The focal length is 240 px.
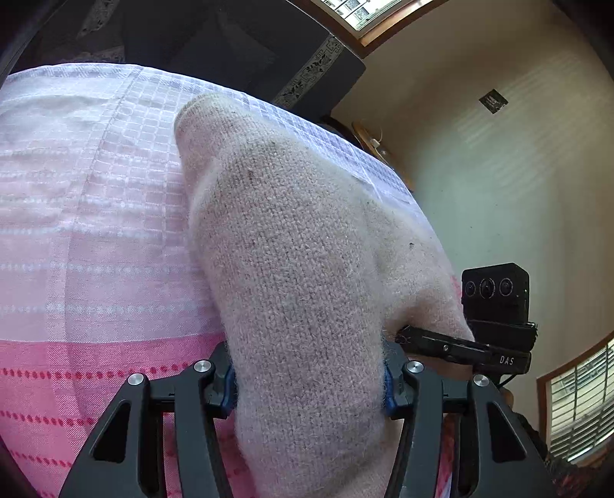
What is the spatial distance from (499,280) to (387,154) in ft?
4.362

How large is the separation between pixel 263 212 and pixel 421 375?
8.5cm

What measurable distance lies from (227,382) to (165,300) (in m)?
0.062

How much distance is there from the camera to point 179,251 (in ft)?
0.412

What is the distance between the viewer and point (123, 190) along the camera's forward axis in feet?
0.368

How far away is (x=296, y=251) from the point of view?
0.082m

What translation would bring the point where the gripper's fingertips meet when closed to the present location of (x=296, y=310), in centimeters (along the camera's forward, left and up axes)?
(-5.4, 0.4, 1.8)

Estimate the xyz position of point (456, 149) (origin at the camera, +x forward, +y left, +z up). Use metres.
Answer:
(1.279, -1.040, 0.770)

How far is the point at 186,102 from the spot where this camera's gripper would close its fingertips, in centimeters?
25.0

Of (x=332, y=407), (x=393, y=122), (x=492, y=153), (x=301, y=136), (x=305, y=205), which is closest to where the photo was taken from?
(x=332, y=407)

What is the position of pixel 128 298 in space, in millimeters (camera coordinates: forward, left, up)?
(94, 92, -20)

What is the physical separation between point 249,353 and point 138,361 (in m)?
0.064

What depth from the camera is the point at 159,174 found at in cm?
13.5

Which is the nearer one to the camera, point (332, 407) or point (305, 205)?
point (332, 407)

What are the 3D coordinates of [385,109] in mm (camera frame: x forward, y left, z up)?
(1382, -556, 1077)

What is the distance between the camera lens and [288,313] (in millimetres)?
77

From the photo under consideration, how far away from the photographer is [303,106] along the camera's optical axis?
3.352 feet

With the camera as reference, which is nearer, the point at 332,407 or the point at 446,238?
the point at 332,407

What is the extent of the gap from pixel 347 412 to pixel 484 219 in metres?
1.648

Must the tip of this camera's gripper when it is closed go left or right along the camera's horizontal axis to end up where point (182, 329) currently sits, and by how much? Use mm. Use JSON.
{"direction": "left", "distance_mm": 66}

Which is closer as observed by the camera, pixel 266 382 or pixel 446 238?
pixel 266 382

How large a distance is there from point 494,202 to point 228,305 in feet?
5.551

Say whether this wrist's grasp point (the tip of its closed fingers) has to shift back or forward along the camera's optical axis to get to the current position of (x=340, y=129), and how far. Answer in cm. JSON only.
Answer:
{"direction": "forward", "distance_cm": 96.1}

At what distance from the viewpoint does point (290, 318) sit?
0.076m

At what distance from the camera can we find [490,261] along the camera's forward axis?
120.4 cm

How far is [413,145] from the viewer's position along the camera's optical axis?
147.9cm

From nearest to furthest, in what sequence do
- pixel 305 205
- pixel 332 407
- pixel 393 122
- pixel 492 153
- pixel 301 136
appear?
pixel 332 407, pixel 305 205, pixel 301 136, pixel 492 153, pixel 393 122
